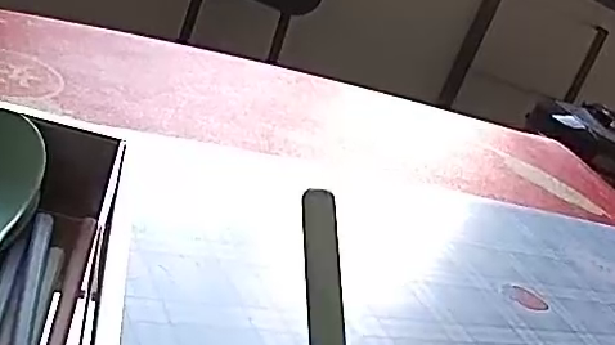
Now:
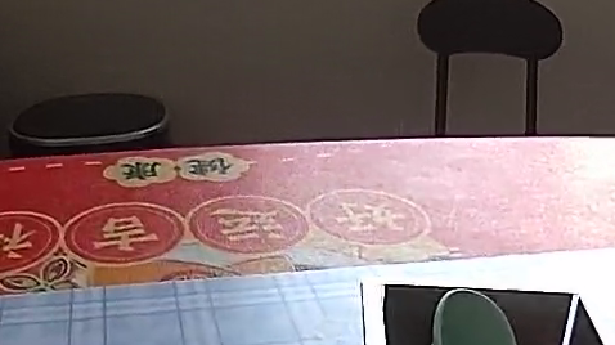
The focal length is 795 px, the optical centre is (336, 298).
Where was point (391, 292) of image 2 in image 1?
out of view
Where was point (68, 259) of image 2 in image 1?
out of view
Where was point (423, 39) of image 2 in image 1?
out of view
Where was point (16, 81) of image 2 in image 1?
out of view
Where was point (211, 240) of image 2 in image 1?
out of view
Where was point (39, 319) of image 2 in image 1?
out of view
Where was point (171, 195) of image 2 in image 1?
out of view
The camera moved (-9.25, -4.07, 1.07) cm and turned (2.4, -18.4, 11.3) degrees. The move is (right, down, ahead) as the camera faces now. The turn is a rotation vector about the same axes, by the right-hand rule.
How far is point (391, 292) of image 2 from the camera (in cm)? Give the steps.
Same point in image 1: out of view, so can't triangulate
Estimated depth ≈ 32.0 cm
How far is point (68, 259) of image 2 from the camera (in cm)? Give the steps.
Same point in image 1: out of view, so can't triangulate
Estimated depth ≈ 41.1 cm
